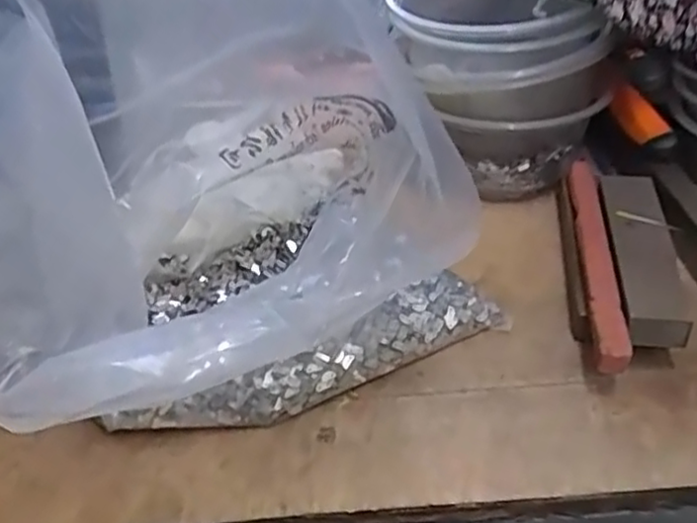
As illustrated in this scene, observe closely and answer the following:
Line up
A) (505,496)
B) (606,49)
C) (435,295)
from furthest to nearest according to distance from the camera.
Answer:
(606,49) → (435,295) → (505,496)

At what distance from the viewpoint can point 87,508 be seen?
25.1 centimetres

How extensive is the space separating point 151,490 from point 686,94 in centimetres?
30.7

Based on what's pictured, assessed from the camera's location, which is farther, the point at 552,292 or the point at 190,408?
the point at 552,292

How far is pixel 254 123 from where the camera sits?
0.403 m

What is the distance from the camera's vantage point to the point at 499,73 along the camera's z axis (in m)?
0.323

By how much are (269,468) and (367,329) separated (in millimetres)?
68

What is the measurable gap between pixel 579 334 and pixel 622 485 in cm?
7.6

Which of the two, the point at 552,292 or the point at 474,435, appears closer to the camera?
the point at 474,435

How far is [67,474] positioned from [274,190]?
0.529ft

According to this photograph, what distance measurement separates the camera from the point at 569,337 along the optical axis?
0.301 meters

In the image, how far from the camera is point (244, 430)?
27.7 cm

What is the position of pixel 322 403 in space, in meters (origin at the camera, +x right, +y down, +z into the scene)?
(-0.010, 0.058, 0.282)

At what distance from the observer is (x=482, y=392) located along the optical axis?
0.928 ft

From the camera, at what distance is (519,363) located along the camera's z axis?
0.293 metres

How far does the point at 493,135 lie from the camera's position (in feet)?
1.155

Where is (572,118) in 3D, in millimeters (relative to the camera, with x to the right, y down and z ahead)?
(110, -71, 340)

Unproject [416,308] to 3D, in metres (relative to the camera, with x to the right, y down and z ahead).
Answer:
(0.029, 0.020, 0.297)

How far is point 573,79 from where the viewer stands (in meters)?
0.328

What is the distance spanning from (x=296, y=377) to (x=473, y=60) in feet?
0.556

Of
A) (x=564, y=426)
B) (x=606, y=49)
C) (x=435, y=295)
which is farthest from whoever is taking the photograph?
(x=606, y=49)

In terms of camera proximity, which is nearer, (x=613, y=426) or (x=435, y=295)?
(x=613, y=426)
